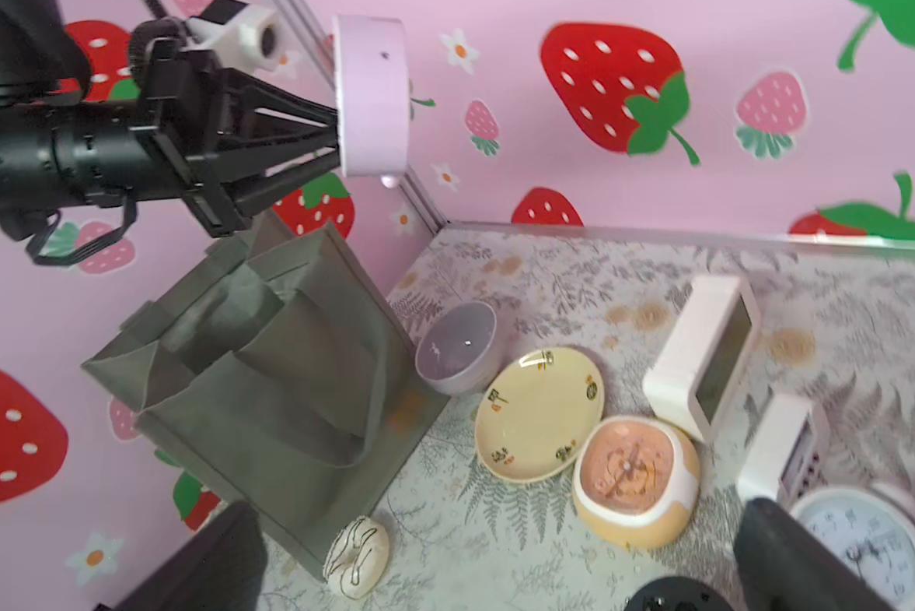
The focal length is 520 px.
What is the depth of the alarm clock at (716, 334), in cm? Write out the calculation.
Real span ≈ 14.3 cm
Edge pixels: (671, 423), (745, 278)
Apparent span = √((745 − 671)² + (423 − 278)²) = 163 px
Depth = focal length × real span / apparent span = 520 × 14.3 / 163 = 45.6 cm
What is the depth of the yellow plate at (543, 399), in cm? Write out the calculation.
Real span ≈ 15.2 cm
Edge pixels: (499, 477), (577, 350)
Apparent span = √((577 − 499)² + (477 − 350)²) = 149 px
Depth = focal length × real span / apparent span = 520 × 15.2 / 149 = 53.0 cm
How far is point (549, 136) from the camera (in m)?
0.728
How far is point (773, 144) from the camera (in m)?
0.541
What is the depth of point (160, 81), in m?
0.281
